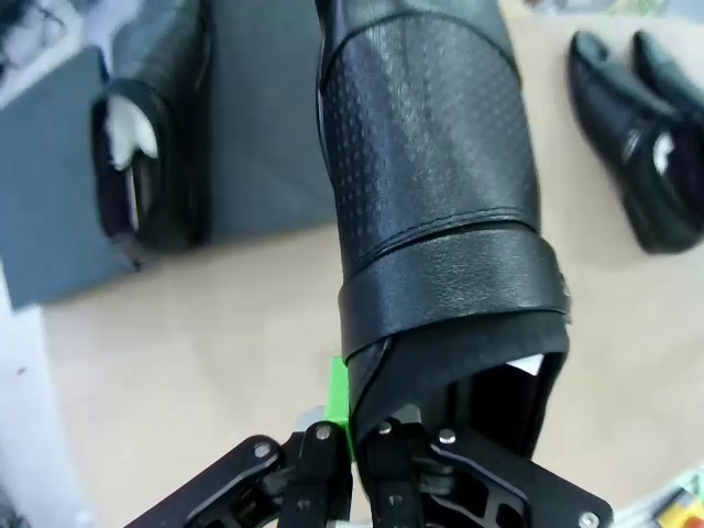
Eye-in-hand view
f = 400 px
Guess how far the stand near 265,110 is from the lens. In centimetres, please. Estimated at 31.7 cm.
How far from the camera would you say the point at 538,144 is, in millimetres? Around 377 mm.
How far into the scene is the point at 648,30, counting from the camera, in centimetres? The point at 648,30 sits about 37.3 cm away.
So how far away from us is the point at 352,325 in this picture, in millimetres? Somewhere near 112 mm.
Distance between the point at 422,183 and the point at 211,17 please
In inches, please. About 12.8 in, straight-line.
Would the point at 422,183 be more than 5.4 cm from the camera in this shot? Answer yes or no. Yes.
